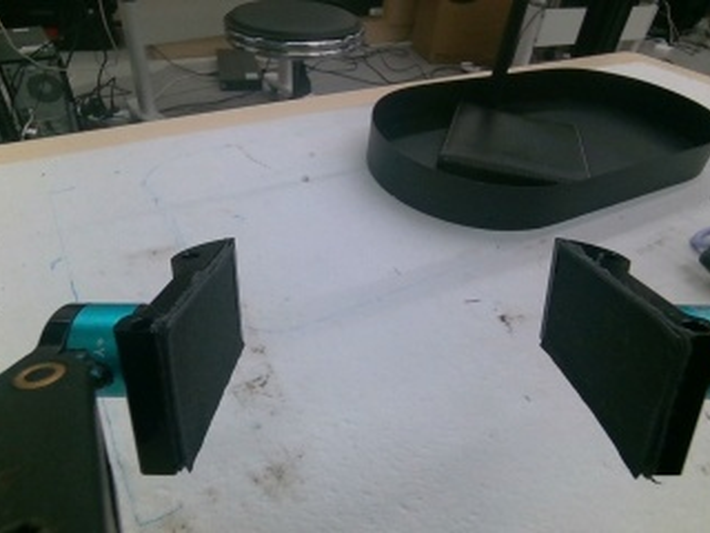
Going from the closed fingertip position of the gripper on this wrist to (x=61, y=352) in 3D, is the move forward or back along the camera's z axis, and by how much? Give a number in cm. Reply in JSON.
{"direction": "back", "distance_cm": 3.8}

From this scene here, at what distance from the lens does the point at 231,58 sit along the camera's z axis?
2143mm

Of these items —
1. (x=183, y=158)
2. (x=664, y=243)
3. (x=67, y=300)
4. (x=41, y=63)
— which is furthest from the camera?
(x=41, y=63)

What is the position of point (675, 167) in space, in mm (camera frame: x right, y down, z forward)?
(221, -68, 332)

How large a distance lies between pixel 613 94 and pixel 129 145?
16.44 inches

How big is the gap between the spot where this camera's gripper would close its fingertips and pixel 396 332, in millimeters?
109

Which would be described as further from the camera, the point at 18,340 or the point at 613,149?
the point at 613,149

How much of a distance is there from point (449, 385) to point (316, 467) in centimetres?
6.5

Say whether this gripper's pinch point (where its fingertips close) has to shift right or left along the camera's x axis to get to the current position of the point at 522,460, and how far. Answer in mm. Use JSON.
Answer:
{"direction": "right", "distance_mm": 53}

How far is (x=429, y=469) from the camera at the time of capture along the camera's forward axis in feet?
0.561

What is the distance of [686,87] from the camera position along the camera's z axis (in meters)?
0.531

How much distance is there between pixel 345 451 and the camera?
0.174 meters

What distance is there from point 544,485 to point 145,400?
149 millimetres

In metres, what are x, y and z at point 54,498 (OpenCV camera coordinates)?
(-0.030, 0.023, 0.048)

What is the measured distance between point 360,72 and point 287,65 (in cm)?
136.0

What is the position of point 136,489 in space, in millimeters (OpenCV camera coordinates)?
(-72, 74, 158)

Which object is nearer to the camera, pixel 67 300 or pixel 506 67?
pixel 67 300

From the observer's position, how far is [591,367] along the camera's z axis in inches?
3.69

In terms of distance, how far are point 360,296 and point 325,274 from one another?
0.023 m

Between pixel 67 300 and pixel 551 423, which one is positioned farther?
pixel 67 300

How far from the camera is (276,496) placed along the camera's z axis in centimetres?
16.0

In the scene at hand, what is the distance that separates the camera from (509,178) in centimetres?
31.6

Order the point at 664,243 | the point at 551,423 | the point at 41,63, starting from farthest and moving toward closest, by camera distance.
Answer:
the point at 41,63 > the point at 664,243 > the point at 551,423

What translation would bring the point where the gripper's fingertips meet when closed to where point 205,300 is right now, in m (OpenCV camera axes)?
(-0.036, -0.001, -0.027)

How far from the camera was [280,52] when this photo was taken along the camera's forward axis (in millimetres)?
1004

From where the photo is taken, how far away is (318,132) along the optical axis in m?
0.371

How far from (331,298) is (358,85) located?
2.158 meters
